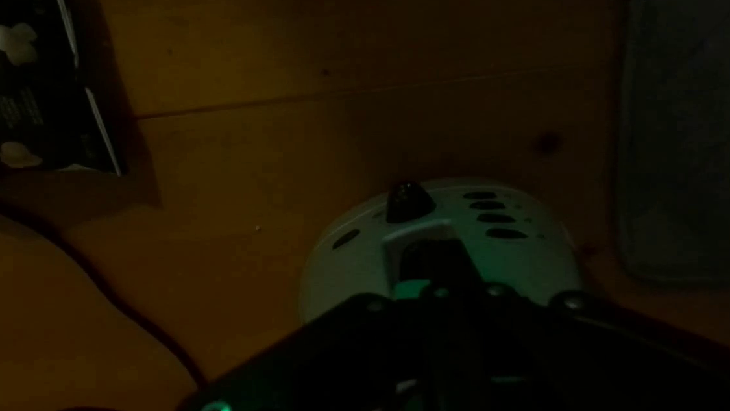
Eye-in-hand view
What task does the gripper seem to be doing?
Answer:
It seems to be reaching toward a rounded white device on a wooden surface.
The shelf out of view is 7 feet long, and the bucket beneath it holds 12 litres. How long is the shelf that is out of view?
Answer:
The shelf is 7 feet long.
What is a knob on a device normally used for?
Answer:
A knob is normally turned or gripped to adjust or operate a device.
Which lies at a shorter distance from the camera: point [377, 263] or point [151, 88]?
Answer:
point [377, 263]
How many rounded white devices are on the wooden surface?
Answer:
Just one
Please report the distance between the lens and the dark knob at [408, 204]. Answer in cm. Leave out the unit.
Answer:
22.3
